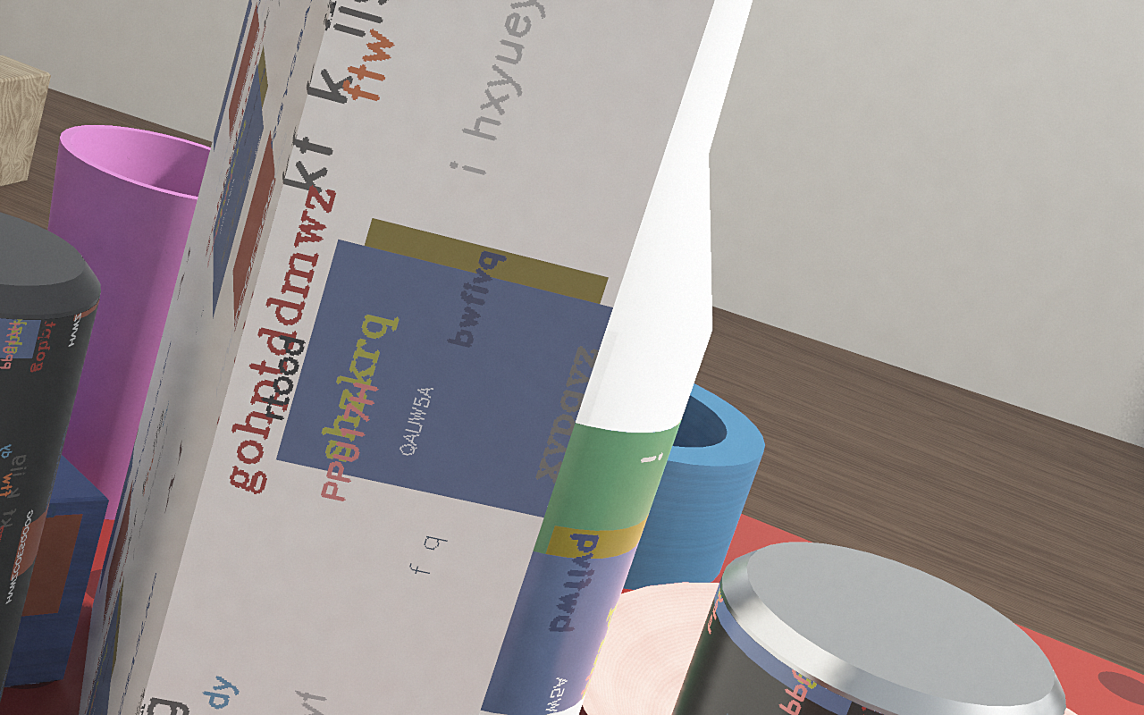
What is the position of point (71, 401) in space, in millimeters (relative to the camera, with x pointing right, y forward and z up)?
(-97, 375, -9)

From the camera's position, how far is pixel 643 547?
64.8 cm

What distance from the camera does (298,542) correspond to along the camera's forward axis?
0.313 meters

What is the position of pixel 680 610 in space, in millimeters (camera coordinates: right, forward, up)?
(34, 602, -79)

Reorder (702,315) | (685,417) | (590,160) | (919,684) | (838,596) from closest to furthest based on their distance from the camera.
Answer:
(590,160) → (919,684) → (838,596) → (702,315) → (685,417)

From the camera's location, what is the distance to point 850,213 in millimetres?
4005

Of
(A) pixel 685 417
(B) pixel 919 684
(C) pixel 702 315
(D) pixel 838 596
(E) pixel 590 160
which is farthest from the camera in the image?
(A) pixel 685 417

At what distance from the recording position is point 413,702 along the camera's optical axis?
12.88 inches

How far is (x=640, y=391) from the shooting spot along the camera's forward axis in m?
0.437

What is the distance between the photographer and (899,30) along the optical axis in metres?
3.895

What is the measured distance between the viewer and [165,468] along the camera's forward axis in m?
0.387

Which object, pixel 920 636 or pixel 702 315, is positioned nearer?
pixel 920 636

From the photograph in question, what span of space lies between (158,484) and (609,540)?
11.0cm

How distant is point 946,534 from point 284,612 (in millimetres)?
2924

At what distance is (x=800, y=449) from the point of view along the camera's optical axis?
3348mm

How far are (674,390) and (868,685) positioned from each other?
0.331ft

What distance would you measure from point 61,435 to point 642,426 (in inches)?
5.21

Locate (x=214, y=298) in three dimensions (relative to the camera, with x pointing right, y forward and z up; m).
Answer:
(-0.068, 0.369, 0.011)

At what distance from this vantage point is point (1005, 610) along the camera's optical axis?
2911 millimetres

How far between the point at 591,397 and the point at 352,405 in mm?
132

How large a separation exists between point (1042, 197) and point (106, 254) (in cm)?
359.2

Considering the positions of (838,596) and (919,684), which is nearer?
(919,684)

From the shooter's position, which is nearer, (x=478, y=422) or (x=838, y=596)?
(x=478, y=422)
